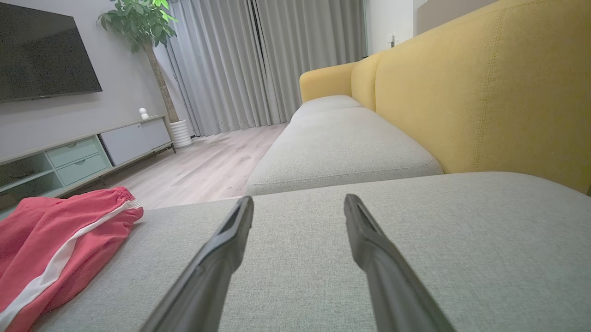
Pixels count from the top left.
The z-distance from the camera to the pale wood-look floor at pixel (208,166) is 210.7 centimetres.
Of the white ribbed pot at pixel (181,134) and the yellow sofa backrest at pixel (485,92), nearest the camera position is the yellow sofa backrest.
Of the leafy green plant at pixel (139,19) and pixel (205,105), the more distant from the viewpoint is pixel (205,105).
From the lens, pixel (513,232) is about 25.7 centimetres away.
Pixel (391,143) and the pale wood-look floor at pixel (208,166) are 179.8 centimetres apart.
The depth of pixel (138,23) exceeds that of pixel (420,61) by 182.4 centimetres.
